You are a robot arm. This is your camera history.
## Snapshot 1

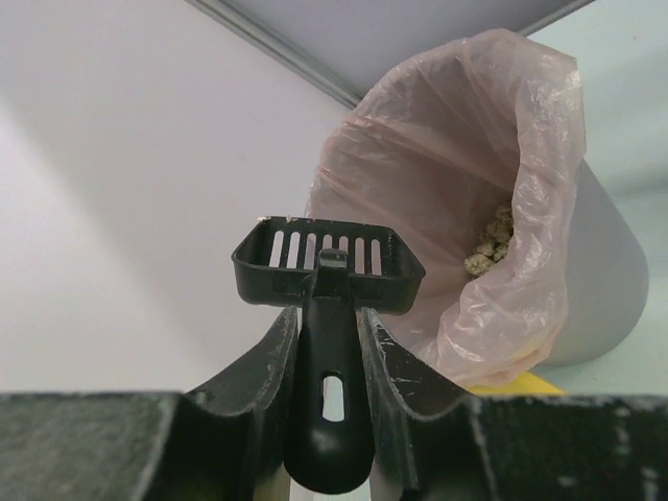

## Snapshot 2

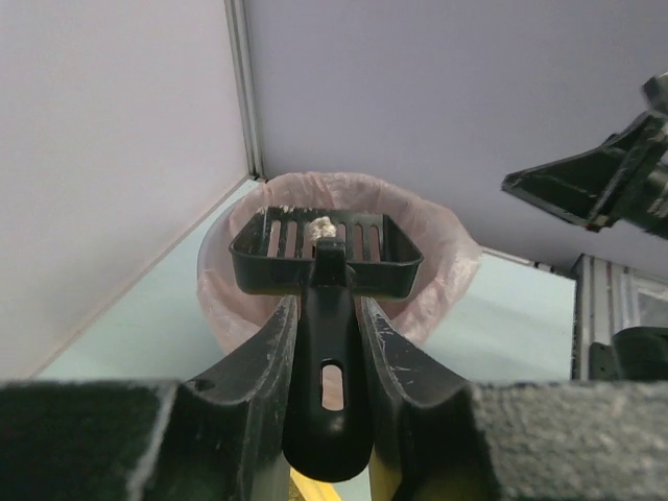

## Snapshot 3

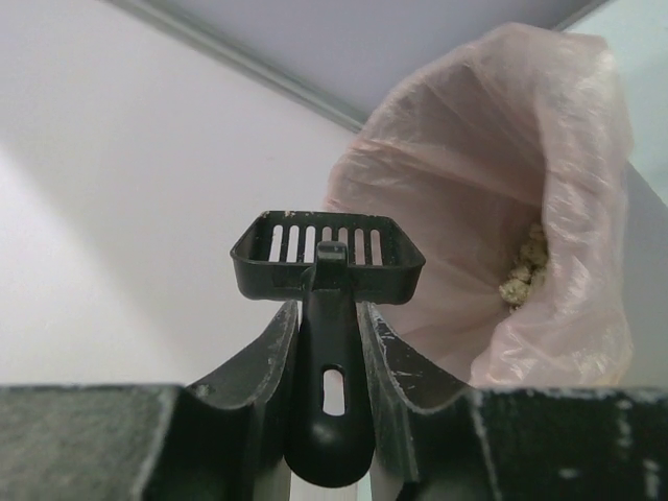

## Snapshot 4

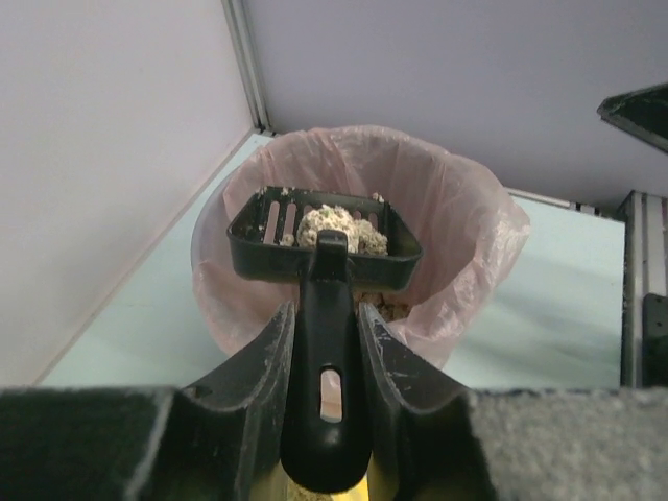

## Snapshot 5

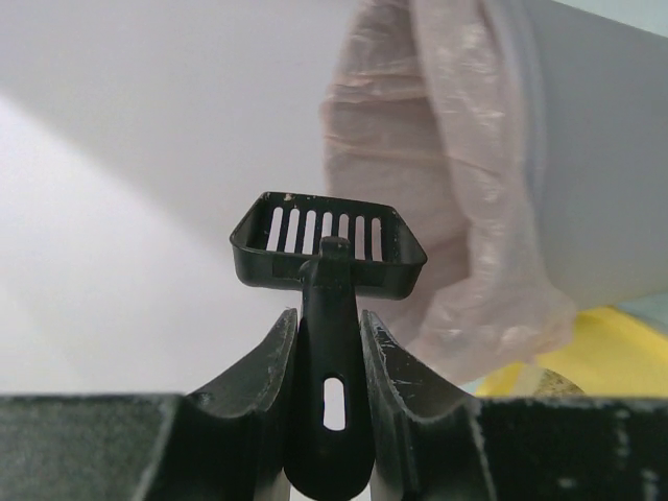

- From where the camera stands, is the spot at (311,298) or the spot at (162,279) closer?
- The spot at (311,298).
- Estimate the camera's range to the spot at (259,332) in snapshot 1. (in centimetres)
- Roughly 65 centimeters.
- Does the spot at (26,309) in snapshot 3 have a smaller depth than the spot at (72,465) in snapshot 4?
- No.
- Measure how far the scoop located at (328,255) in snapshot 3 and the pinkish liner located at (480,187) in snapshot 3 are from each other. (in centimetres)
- Roughly 26 centimeters.
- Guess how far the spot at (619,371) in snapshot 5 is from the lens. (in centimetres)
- Roughly 28 centimeters.
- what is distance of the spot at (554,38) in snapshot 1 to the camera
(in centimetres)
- Roughly 55 centimeters.
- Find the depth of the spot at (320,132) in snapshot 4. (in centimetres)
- Roughly 40 centimeters.
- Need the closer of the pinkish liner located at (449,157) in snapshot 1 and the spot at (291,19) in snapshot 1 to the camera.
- The pinkish liner located at (449,157) in snapshot 1.
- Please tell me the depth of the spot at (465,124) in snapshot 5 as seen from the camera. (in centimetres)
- Roughly 15 centimeters.
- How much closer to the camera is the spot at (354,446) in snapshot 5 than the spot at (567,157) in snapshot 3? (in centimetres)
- 7 centimeters.
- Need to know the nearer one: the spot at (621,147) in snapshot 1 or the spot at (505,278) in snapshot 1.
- The spot at (505,278) in snapshot 1.
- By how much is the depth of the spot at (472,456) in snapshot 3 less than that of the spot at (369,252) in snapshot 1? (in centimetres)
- 22 centimeters.
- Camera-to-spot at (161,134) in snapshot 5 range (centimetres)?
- Roughly 60 centimeters.
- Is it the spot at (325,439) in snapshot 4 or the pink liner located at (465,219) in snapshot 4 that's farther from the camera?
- The pink liner located at (465,219) in snapshot 4.
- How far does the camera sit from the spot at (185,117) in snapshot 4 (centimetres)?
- Roughly 68 centimeters.
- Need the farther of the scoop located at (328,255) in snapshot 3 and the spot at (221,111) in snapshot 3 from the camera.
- The spot at (221,111) in snapshot 3.
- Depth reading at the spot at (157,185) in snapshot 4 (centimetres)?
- Roughly 67 centimeters.
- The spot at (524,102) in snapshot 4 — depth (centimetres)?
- Roughly 64 centimeters.
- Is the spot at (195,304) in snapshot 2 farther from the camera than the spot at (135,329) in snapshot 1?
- Yes.
